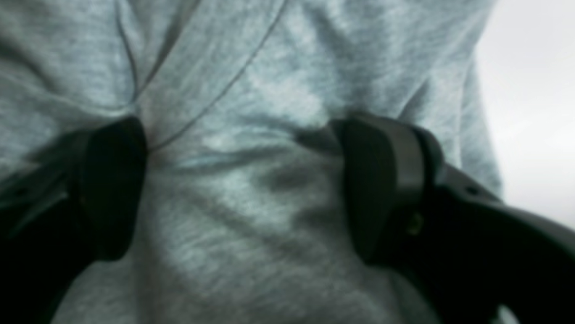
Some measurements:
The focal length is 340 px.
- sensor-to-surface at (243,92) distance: 3.6 inches
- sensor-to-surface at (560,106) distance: 5.0 inches
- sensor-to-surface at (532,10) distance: 5.0 inches
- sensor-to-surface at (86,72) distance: 3.5 inches
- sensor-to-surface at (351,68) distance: 3.8 inches
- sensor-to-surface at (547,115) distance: 5.0 inches
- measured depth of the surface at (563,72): 5.0 inches
